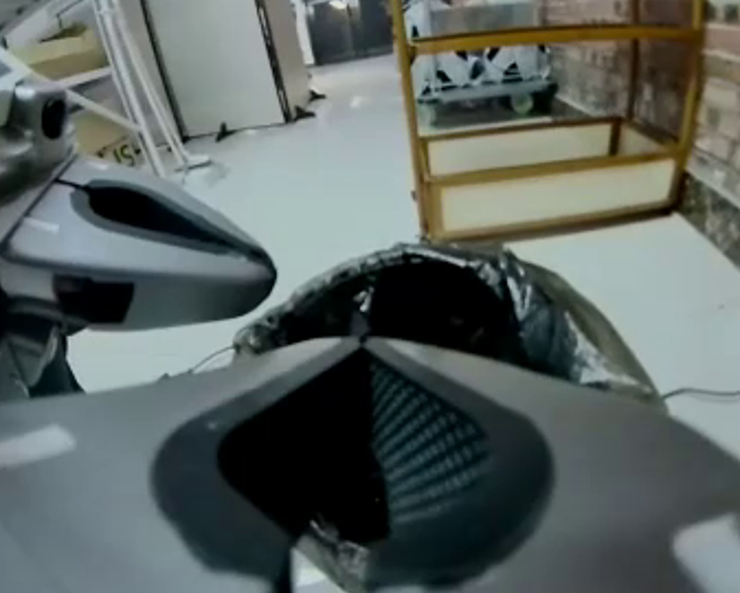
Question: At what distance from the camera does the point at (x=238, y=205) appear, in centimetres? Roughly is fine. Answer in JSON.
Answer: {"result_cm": 113}

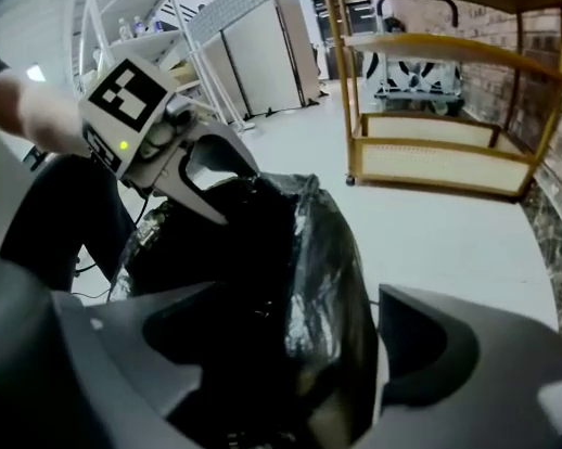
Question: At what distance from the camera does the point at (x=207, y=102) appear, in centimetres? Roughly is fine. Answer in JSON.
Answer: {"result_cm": 102}

